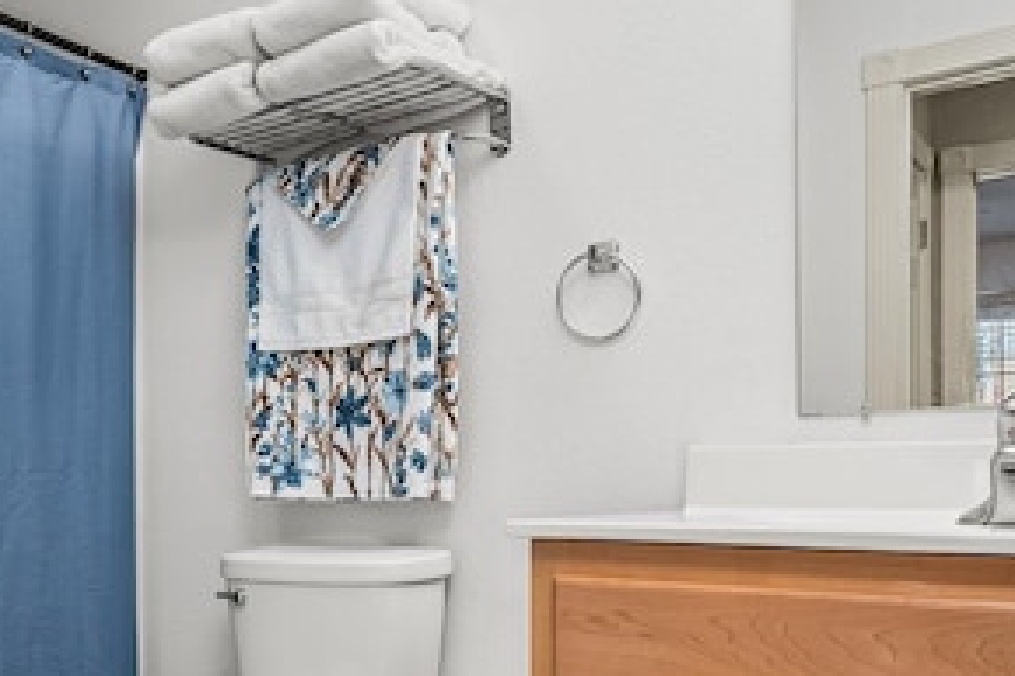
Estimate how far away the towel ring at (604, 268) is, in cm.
171.9
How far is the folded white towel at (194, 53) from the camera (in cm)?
183.5
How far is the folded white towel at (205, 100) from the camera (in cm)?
183.1
